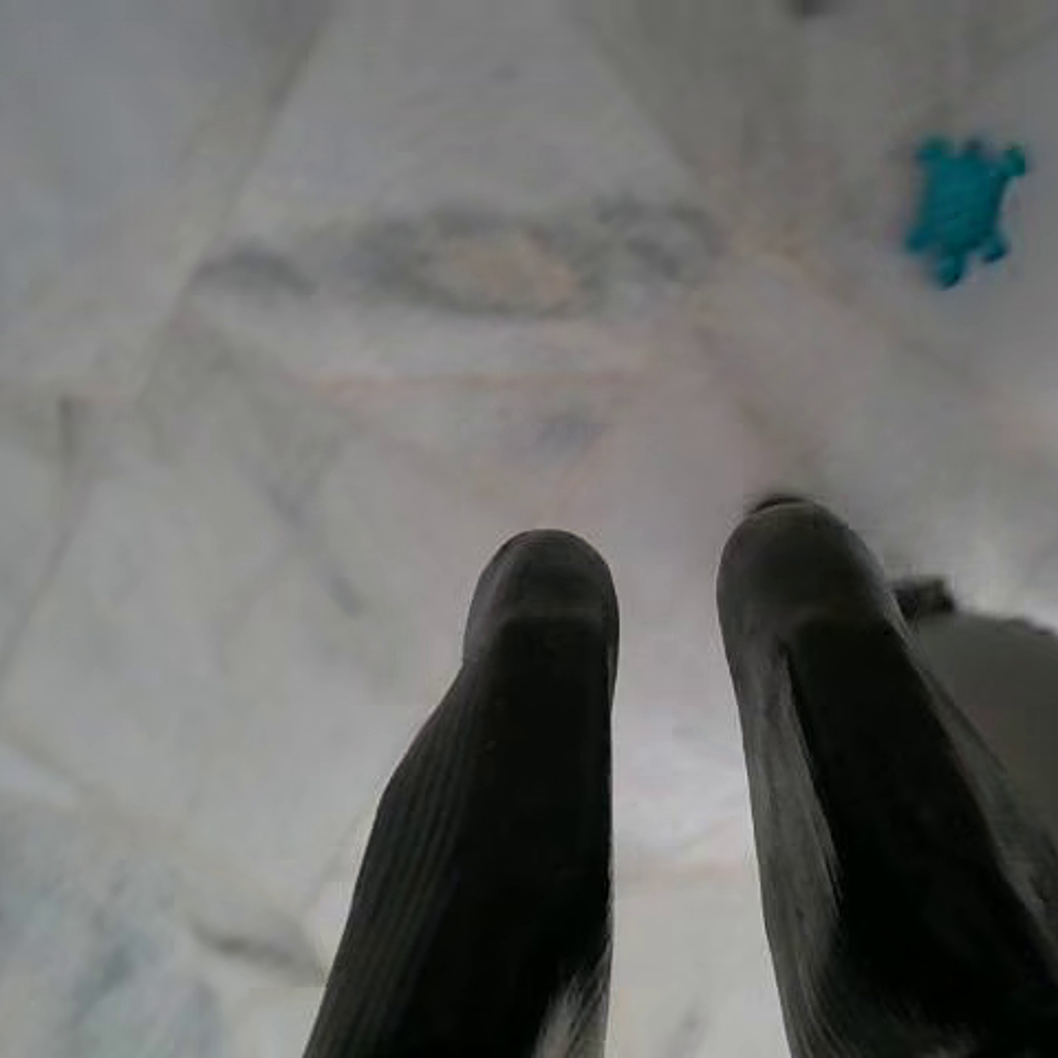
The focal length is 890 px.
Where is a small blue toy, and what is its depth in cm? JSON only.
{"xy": [966, 181], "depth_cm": 55.1}
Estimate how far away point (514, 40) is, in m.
0.596
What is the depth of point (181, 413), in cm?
66.0
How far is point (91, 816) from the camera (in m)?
0.712
